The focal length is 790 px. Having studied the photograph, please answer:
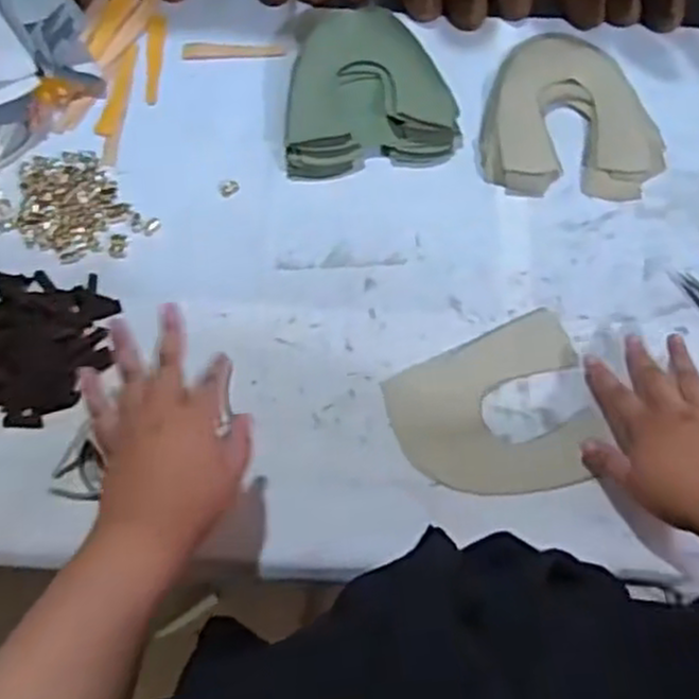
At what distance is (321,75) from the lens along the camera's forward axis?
30.42 inches

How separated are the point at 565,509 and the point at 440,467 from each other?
102 millimetres

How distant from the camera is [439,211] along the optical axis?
0.753m

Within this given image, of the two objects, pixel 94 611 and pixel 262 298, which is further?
pixel 262 298

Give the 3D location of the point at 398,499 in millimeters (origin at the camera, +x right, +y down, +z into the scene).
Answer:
(40, 116, 671)

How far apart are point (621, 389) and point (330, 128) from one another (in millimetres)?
362

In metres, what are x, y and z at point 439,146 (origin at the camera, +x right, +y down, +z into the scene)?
(0.090, -0.202, 0.766)

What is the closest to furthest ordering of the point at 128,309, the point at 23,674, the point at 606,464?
the point at 23,674, the point at 606,464, the point at 128,309

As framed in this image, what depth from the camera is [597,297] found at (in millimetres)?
729

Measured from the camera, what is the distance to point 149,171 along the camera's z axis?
0.781 metres

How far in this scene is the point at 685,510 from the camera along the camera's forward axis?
1.900ft

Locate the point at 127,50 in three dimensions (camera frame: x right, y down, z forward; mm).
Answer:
(-243, -328, 828)

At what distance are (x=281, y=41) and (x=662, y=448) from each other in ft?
1.816

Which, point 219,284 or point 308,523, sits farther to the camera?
point 219,284

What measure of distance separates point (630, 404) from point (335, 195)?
12.78 inches

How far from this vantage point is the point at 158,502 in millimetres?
533

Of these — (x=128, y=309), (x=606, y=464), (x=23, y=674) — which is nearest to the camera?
(x=23, y=674)

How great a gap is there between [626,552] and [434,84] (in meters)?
0.454

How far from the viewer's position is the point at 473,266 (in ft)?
2.414

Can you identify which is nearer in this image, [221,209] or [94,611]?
[94,611]

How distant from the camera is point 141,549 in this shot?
0.512 metres

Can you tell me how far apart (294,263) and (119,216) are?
0.591 ft

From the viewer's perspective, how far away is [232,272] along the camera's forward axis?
0.740 m
